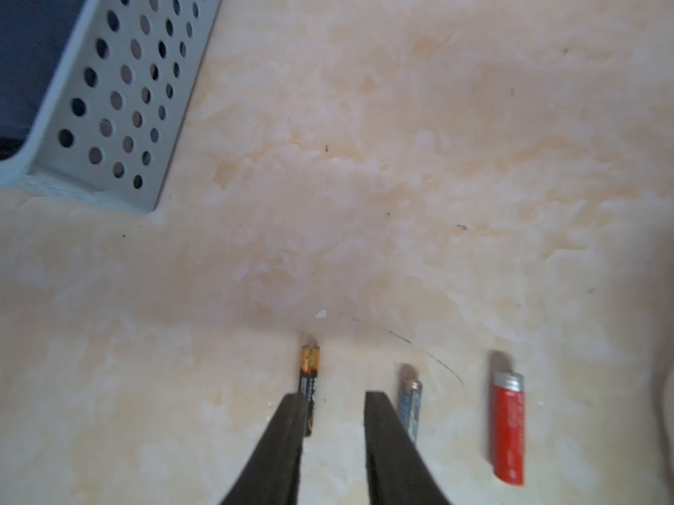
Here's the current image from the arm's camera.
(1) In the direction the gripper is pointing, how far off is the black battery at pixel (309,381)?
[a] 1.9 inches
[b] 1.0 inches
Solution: [a] 1.9 inches
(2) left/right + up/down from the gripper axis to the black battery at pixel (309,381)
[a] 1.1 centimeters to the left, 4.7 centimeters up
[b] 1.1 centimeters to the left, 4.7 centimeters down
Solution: [b] 1.1 centimeters to the left, 4.7 centimeters down
